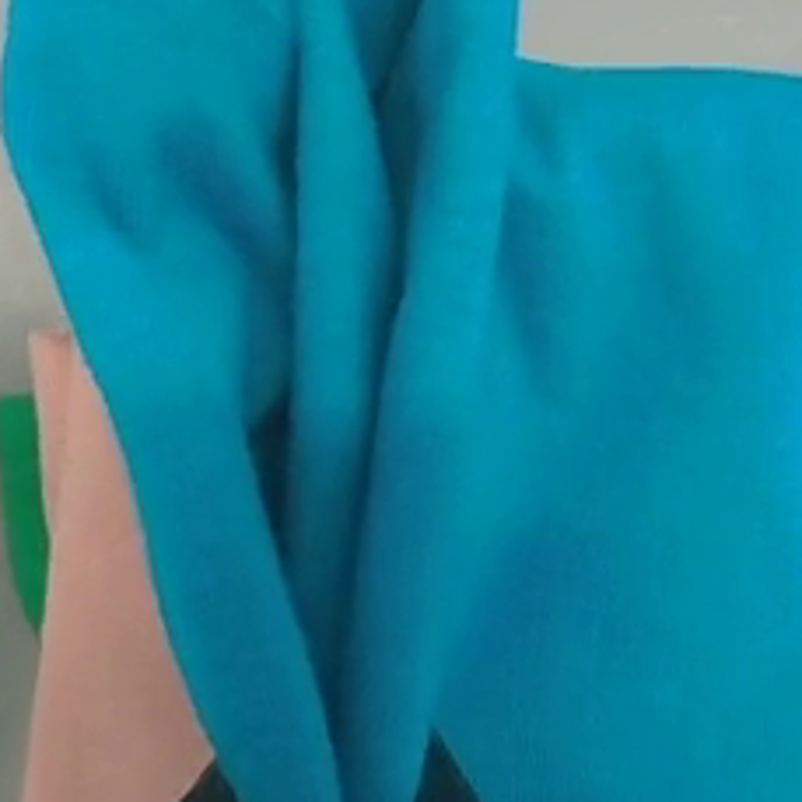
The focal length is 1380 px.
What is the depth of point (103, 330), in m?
0.117
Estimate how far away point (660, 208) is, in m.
0.180
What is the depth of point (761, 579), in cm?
17.6
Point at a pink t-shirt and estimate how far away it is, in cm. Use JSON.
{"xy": [85, 698], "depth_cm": 22.9}
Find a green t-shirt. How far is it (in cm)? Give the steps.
Pixel: (12, 506)
Endpoints: (11, 393), (32, 627)
Apparent size = sqrt((32 - 11)^2 + (627 - 393)^2) = 235 px
True size ≈ 5.3 cm
Depth = focal length * true size / apparent size = 1380 * 5.3 / 235 = 31.1 cm
